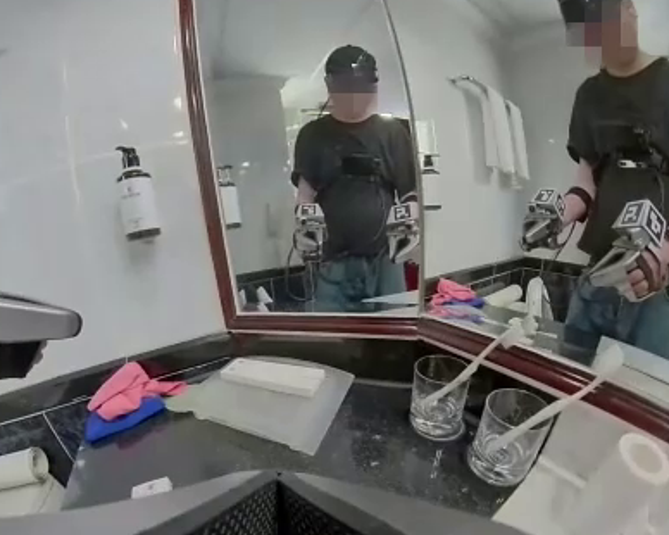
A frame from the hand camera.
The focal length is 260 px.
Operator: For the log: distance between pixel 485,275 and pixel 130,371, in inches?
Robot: It comes to 53.1 inches.
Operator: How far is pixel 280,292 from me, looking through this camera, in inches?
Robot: Its depth is about 19.2 inches.
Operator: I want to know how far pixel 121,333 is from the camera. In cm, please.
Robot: Roughly 40.0 centimeters from the viewpoint.
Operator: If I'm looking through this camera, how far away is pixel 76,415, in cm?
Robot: Approximately 32.2 centimeters.
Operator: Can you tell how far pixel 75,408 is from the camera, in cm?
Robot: Pixel 75,408 sits about 32.2 centimeters away.
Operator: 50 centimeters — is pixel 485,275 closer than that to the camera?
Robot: no
